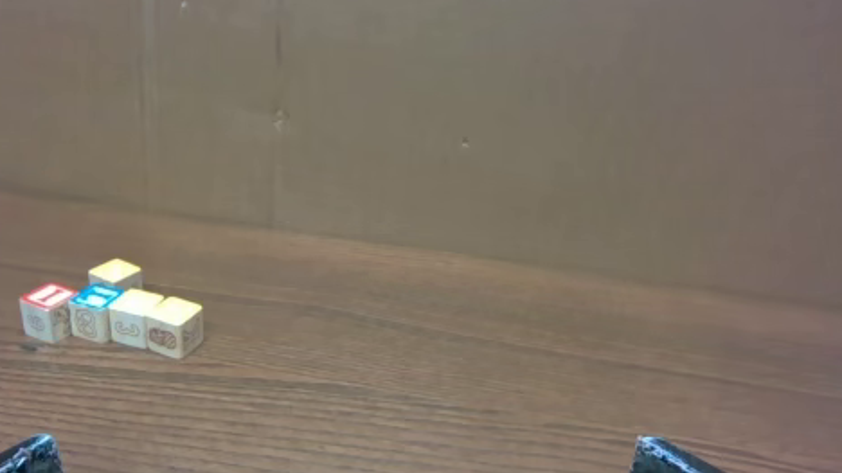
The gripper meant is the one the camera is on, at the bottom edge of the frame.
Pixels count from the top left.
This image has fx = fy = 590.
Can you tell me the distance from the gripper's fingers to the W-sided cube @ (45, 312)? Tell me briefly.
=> roughly 38.4 cm
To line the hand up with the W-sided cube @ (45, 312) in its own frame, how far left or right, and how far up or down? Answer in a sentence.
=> Go 21.4 cm to the left and 13.9 cm down.
